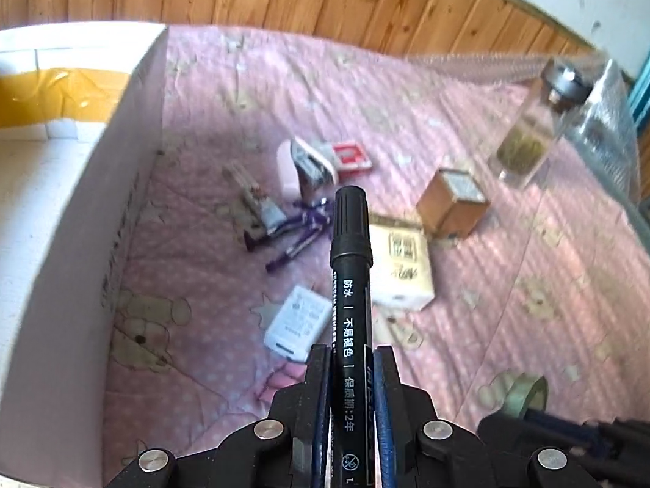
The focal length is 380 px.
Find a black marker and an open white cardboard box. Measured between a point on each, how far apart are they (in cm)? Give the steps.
Black marker: pixel (350, 319), depth ≈ 12.2 cm
Open white cardboard box: pixel (65, 246), depth ≈ 11.3 cm
Offset across the image ≈ 11.0 cm
Depth offset = 12.2 - 11.3 = 0.9 cm
Straight-line distance = sqrt(offset across the image^2 + depth offset^2) = sqrt(11.0^2 + 0.9^2) = 11.0 cm
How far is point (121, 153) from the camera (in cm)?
17.6
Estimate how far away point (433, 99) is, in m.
0.568
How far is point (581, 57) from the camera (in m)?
0.680
